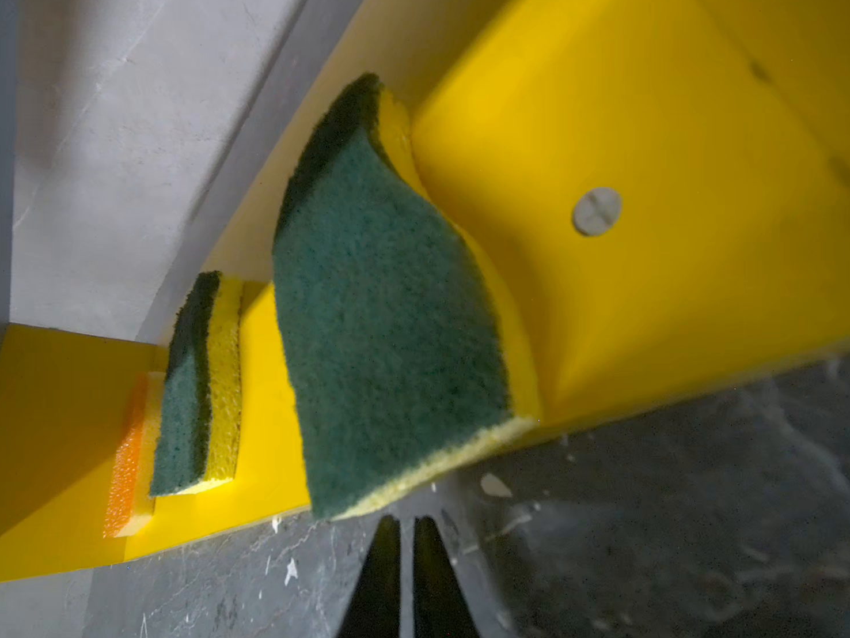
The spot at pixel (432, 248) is 0.8 inches above the shelf.
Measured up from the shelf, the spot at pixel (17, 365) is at 3.9 inches.
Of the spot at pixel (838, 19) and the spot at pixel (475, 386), the spot at pixel (838, 19) is lower.
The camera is 3.0 inches above the shelf.
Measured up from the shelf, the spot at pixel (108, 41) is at 3.4 inches.
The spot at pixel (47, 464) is 2.5 inches above the shelf.
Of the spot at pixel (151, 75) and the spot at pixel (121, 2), the spot at pixel (151, 75) is lower.
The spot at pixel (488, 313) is 0.7 inches above the shelf.
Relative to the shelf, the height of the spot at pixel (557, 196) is 0.0 inches.
